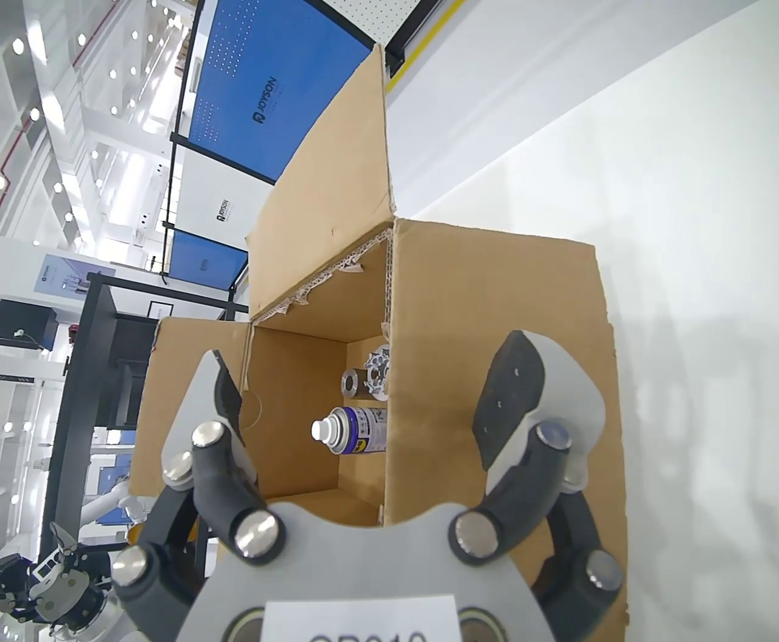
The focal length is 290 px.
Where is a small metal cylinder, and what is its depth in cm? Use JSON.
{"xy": [351, 383], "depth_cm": 39.7}
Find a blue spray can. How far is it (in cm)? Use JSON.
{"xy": [356, 431], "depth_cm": 27.2}
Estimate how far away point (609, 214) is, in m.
0.209
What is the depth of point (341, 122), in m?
0.213
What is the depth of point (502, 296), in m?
0.143
